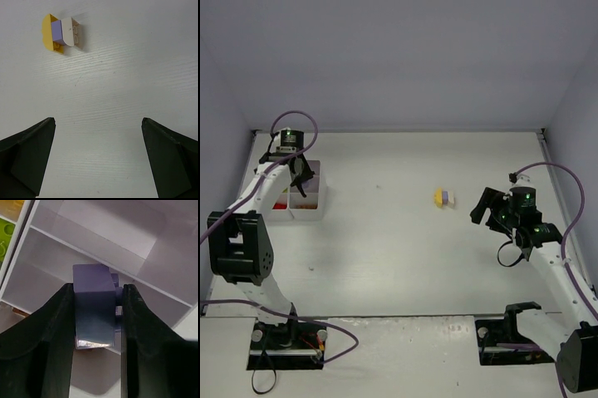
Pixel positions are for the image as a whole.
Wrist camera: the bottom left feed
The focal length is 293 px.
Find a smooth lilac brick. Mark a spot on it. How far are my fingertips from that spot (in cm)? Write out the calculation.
Where the fingertips would meet: pixel (95, 291), depth ≈ 14.9 cm
Smooth lilac brick: pixel (93, 284), depth ≈ 14.0 cm
Ahead = object depth - fingertip depth = 14.0 - 14.9 = -0.9 cm
Right of the fingertips ≈ 0.0 cm
Down from the fingertips ≈ -0.4 cm
Straight-line distance = sqrt(ahead^2 + right^2 + down^2) = sqrt((-0.9)^2 + 0.0^2 + (-0.4)^2) = 1.0 cm
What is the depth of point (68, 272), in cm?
25.6
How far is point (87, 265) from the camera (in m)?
0.159
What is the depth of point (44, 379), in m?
0.077
